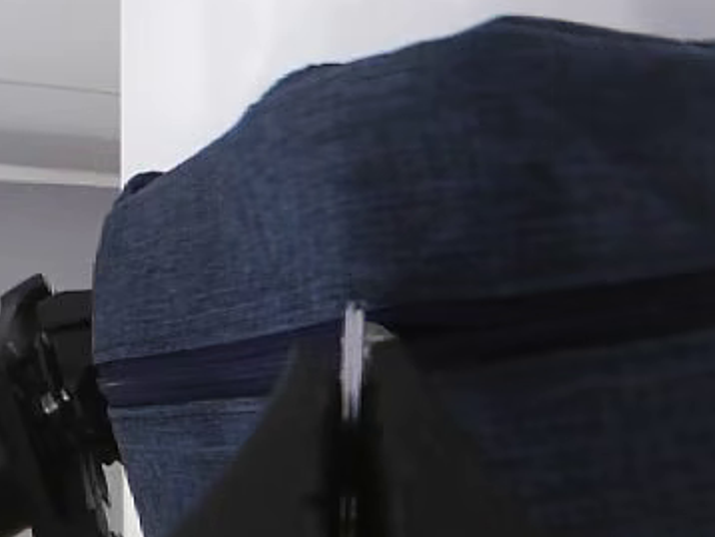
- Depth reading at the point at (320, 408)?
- 10.0 cm.
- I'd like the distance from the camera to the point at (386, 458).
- 9.1 cm.
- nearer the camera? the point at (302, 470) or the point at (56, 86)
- The point at (302, 470).
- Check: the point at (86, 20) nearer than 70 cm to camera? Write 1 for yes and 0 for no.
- 0
